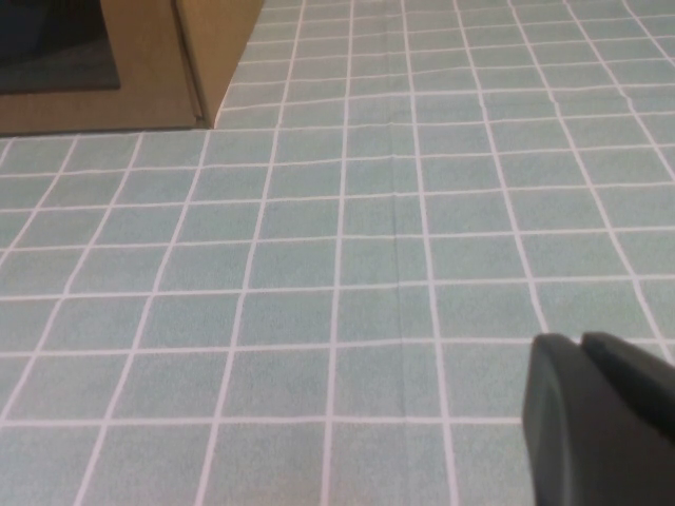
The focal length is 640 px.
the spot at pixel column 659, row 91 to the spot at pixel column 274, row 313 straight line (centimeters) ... 31.2
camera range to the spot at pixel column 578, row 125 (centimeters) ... 40.9
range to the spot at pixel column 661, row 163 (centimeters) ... 37.1
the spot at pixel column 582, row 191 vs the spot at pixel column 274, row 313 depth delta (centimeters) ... 5.2
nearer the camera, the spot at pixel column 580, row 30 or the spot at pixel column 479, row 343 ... spot at pixel column 479, row 343
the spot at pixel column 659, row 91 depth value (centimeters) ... 43.3
